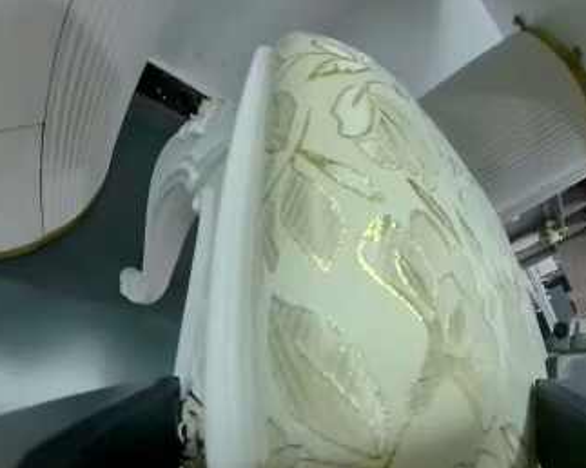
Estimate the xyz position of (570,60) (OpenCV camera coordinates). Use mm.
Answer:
(391, -278, 236)

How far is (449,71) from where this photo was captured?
0.639m

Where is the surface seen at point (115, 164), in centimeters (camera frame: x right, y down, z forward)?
(-37.1, -14.3, 54.1)

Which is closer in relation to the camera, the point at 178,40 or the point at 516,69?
the point at 516,69

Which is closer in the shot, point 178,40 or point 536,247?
point 178,40

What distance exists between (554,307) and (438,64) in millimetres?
3760

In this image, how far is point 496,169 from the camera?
14.75 inches

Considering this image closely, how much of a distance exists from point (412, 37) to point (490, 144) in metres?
0.428

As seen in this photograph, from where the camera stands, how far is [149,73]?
25.77 inches

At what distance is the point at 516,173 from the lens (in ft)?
1.204

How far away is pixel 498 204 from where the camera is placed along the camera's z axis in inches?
16.72

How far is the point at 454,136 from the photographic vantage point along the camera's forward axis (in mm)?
390

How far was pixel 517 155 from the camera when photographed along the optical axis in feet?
1.131

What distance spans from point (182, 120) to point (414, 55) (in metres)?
0.654

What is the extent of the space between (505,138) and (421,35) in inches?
17.03

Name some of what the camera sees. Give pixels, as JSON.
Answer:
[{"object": "brocade cushion", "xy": [383, 334]}]

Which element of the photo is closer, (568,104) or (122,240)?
(568,104)

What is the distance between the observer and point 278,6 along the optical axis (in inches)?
21.42
